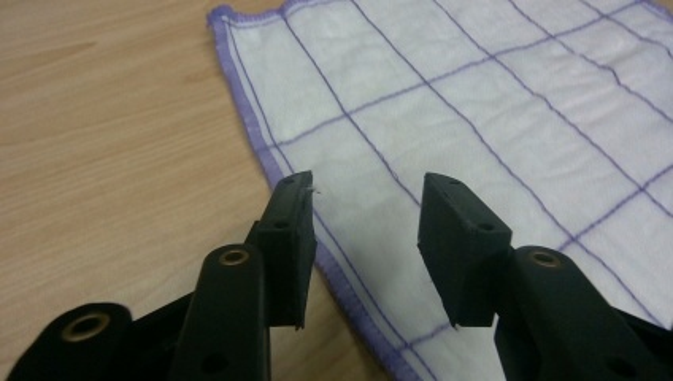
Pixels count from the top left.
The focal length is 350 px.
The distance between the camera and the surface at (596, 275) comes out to 0.13 metres.
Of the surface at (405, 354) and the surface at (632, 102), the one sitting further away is the surface at (632, 102).
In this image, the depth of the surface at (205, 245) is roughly 0.13 metres.
